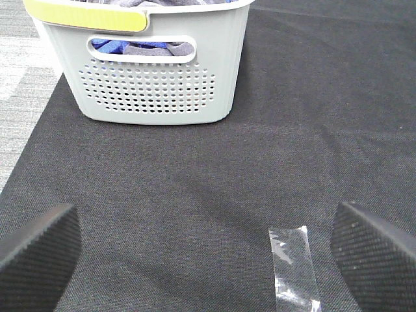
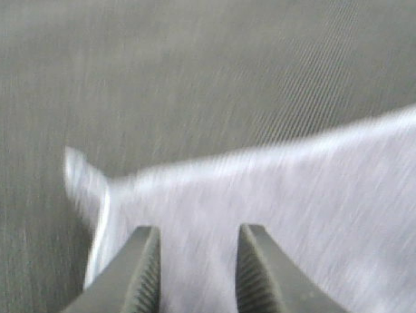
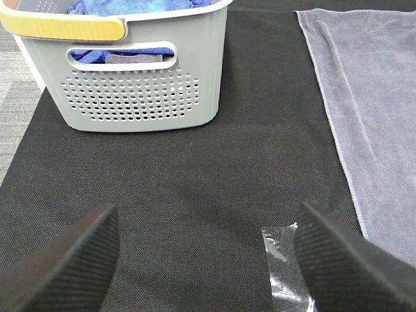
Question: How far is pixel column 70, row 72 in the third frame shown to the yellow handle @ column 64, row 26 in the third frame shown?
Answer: 0.069 m.

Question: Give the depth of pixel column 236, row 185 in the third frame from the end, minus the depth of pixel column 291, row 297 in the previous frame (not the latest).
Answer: 0.329 m.

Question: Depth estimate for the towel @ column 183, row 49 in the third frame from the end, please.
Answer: 0.366 m.

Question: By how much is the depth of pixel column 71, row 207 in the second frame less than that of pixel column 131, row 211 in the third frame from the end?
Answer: 0.224 m.

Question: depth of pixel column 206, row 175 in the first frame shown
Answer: 0.420 m.

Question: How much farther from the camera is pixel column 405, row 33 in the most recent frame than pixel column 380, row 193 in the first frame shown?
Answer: 0.224 m.

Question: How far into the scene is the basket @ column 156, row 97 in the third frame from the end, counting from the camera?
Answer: 0.421 m.

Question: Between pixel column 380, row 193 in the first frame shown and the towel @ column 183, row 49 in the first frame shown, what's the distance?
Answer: 0.303 m.

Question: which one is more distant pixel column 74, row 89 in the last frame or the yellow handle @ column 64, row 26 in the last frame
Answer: Pixel column 74, row 89 in the last frame.

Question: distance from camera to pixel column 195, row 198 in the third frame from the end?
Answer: 0.399 m.

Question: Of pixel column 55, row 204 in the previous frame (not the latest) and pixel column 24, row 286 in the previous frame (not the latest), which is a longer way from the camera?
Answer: Pixel column 55, row 204 in the previous frame (not the latest).

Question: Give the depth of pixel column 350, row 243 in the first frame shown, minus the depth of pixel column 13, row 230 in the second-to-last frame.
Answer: -0.044 m.

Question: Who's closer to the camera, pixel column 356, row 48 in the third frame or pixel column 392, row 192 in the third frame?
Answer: Pixel column 392, row 192 in the third frame.

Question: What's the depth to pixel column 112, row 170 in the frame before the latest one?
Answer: 0.175 m.

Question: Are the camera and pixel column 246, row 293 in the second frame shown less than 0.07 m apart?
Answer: No.

